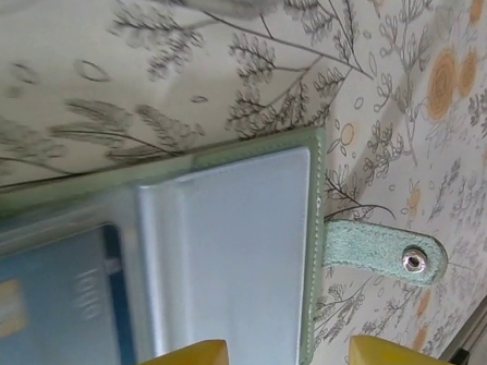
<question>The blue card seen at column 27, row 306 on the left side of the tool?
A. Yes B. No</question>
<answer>A. Yes</answer>
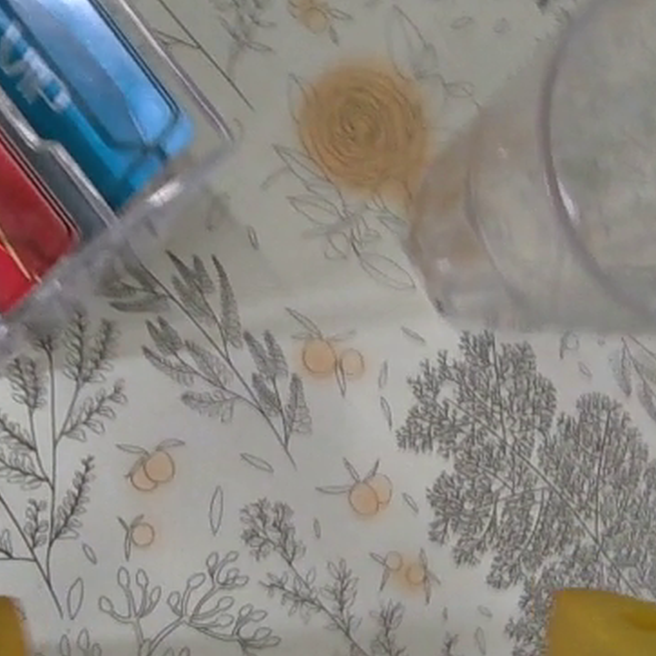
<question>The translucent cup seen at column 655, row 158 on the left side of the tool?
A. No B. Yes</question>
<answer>A. No</answer>
